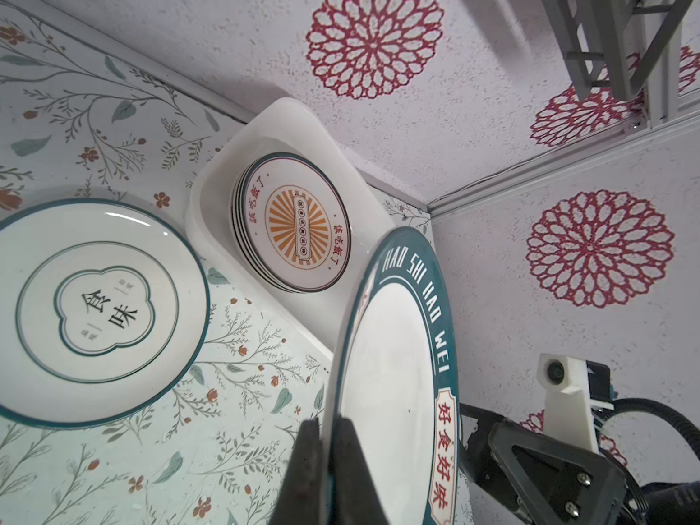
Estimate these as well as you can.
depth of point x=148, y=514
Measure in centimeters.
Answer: 25.0 cm
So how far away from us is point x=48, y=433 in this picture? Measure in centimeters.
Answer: 21.6 cm
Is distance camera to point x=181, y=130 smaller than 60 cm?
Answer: yep
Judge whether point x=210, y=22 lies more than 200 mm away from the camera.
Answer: yep
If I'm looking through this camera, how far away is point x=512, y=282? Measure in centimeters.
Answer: 69.4 cm
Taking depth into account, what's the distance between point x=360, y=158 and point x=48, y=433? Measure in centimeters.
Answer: 55.4 cm
